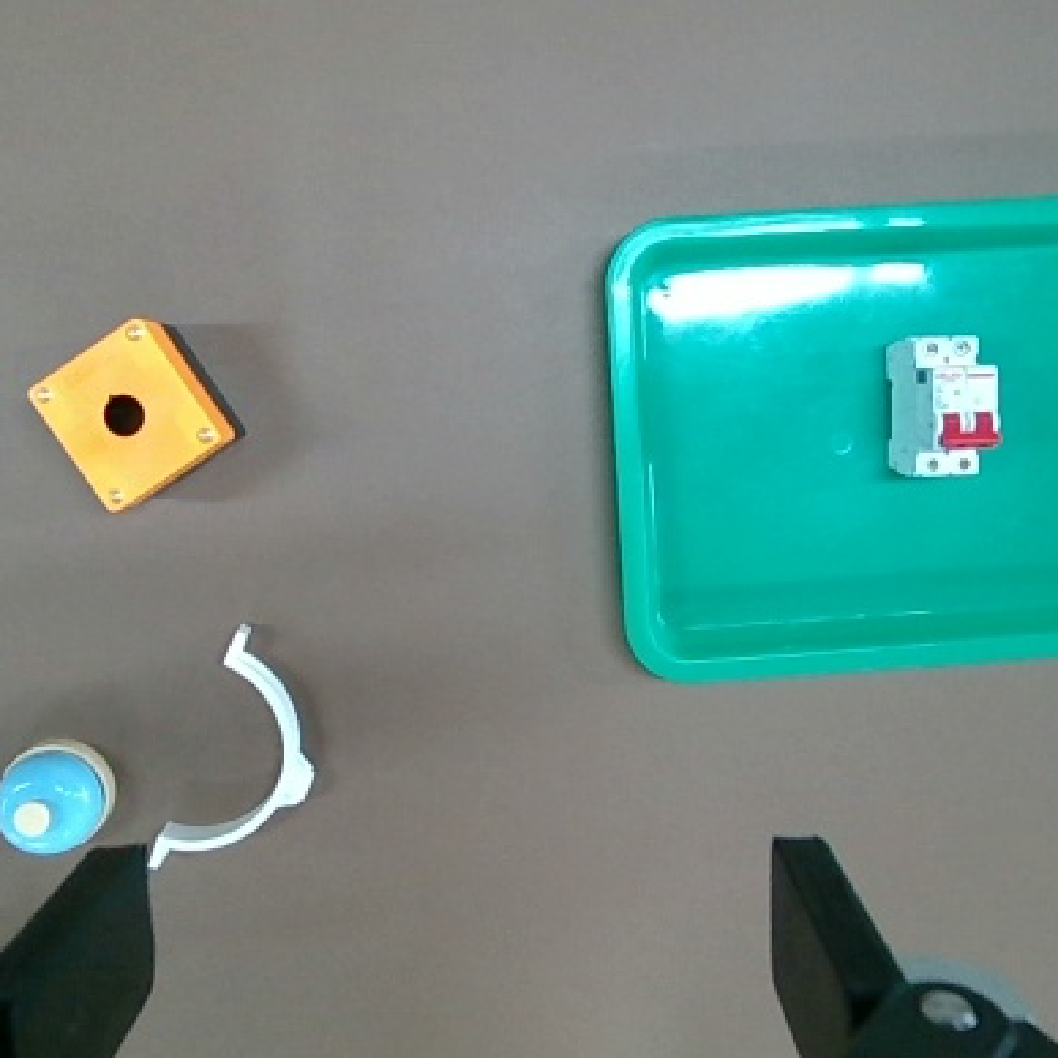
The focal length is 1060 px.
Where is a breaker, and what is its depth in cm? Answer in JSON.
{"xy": [944, 391], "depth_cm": 56.2}
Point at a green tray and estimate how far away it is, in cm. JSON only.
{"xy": [781, 554], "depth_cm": 63.3}
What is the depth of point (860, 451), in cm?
62.9
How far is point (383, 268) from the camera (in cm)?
61.1
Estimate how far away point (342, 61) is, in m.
0.600
